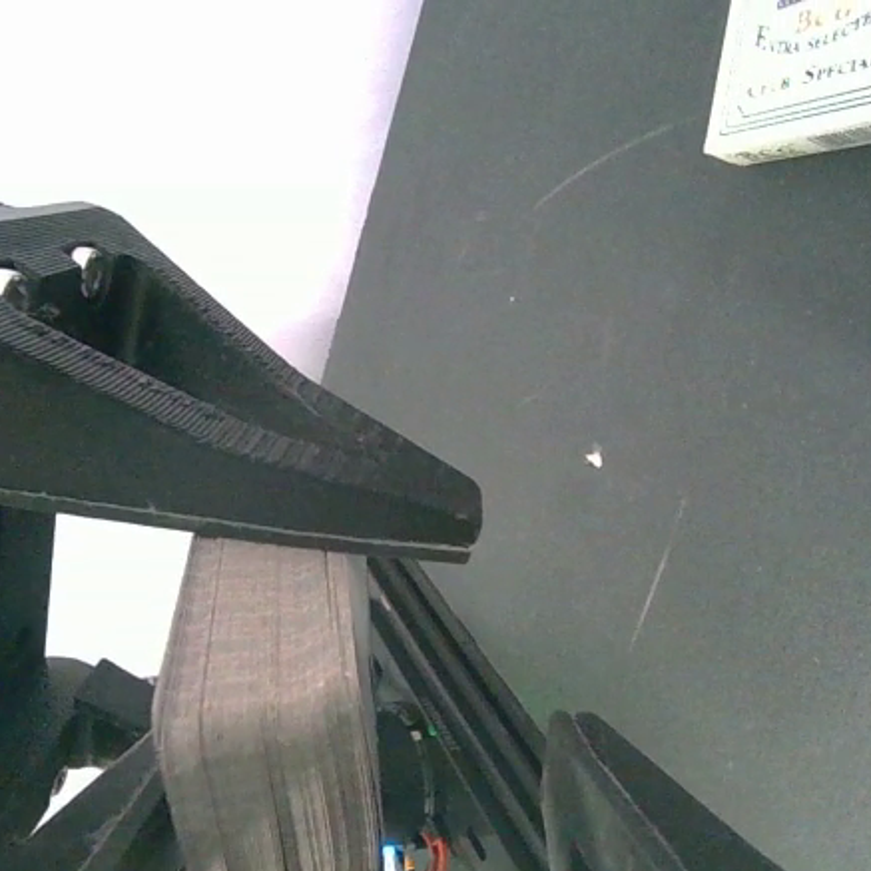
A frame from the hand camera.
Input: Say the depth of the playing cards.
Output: 0.070 metres
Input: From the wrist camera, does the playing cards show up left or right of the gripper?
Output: left
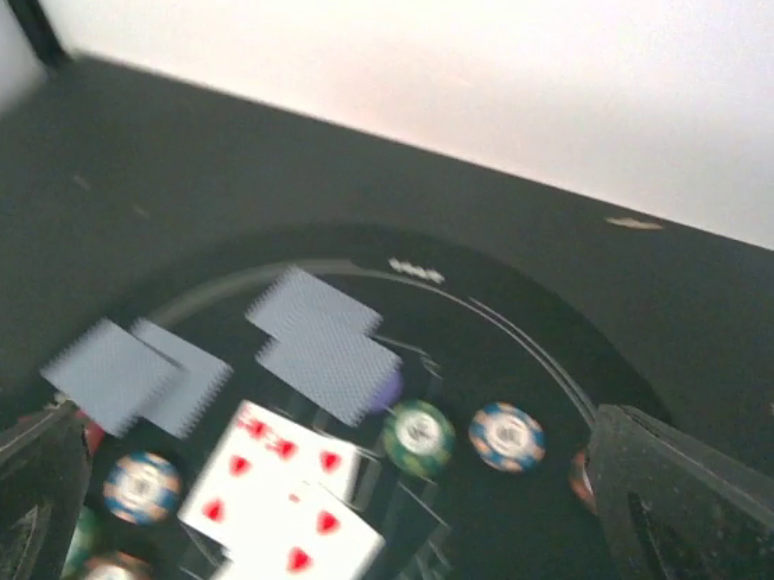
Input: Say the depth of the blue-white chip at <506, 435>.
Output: 0.345 metres
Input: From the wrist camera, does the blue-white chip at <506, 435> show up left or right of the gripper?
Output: right
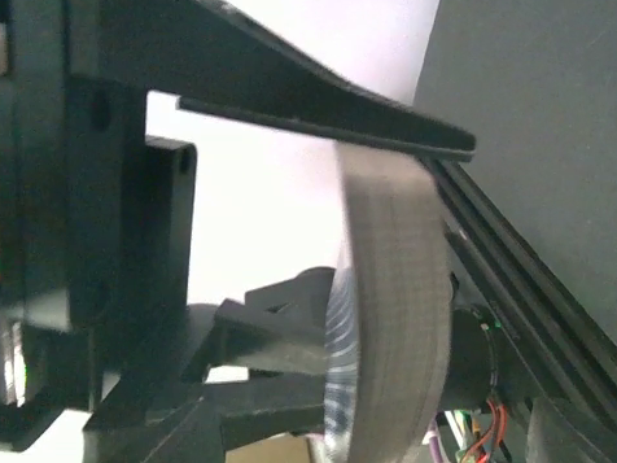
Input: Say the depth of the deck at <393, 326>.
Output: 0.081 metres
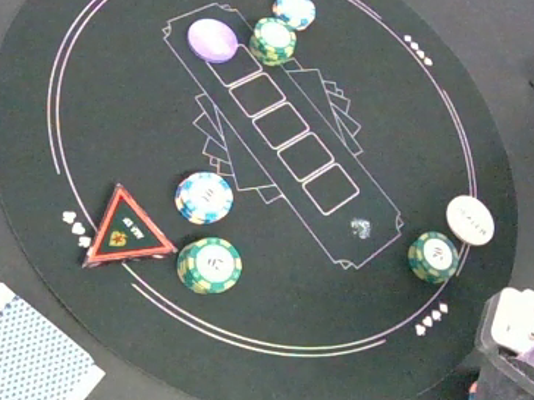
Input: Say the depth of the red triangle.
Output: 0.418 metres
